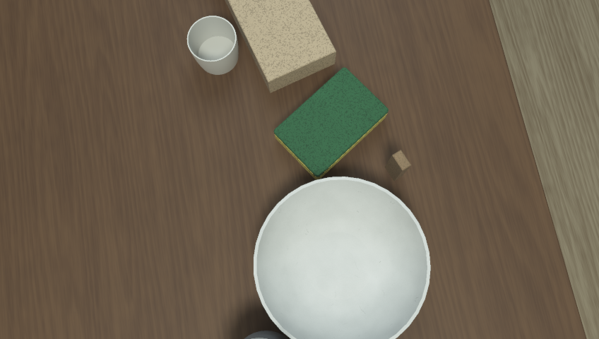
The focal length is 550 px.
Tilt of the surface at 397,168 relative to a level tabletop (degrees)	89 degrees
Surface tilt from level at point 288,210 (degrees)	62 degrees
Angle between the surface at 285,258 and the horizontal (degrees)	41 degrees
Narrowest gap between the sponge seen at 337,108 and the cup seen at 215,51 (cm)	9 cm
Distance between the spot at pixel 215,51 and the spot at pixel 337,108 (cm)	16 cm
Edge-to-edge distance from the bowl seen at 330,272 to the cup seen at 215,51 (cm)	16 cm
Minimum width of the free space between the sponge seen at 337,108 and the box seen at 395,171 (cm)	4 cm
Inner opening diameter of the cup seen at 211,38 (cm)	5 cm
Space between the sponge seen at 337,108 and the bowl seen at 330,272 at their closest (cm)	2 cm
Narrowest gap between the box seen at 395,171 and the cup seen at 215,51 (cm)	20 cm
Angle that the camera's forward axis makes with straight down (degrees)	12 degrees
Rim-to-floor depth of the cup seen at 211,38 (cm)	4 cm
